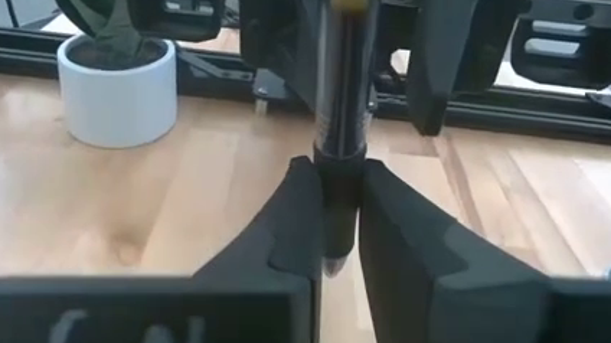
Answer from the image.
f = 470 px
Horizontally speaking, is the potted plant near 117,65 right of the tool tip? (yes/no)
No

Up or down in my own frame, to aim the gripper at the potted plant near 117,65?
Down

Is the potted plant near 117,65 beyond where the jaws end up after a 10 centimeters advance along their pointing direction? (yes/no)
Yes

